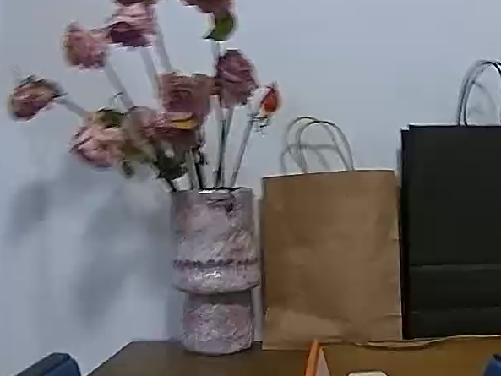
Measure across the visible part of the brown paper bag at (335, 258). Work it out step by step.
True size ≈ 20.6 cm
Opposite edges: (263, 260), (399, 257)
Size in the image = sqrt((399 - 263)^2 + (260 - 257)^2) = 136 px
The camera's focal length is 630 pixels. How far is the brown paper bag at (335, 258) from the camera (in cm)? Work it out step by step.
Distance from the camera = focal length * true size / size in the image = 630 * 20.6 / 136 = 95.4 cm
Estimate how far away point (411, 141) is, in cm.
87.6
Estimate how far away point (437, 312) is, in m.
0.865
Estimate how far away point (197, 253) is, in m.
0.881
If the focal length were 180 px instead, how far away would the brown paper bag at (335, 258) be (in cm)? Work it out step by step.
Distance from the camera = focal length * true size / size in the image = 180 * 20.6 / 136 = 27.3 cm
